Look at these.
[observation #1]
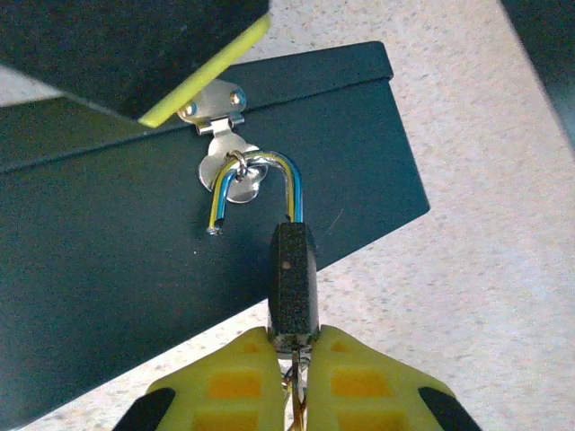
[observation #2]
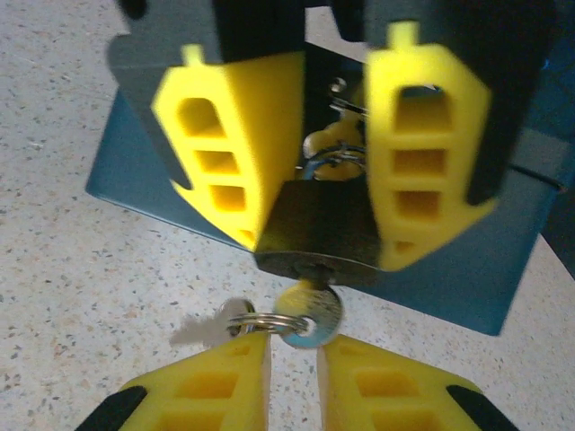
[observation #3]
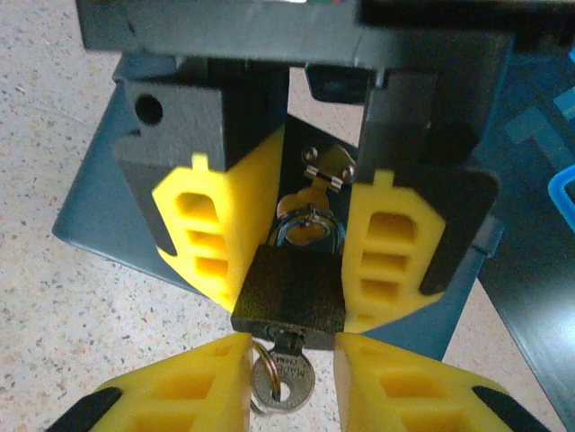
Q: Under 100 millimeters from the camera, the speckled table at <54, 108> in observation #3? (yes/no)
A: no
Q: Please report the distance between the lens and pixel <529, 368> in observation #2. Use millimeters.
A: The camera is separated from pixel <529, 368> in observation #2 by 335 millimeters.
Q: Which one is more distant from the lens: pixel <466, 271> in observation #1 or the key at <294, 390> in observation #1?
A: Ranking pixel <466, 271> in observation #1 and the key at <294, 390> in observation #1 by depth, the farther comes out as pixel <466, 271> in observation #1.
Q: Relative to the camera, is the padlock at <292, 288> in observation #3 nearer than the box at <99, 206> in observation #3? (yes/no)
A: yes
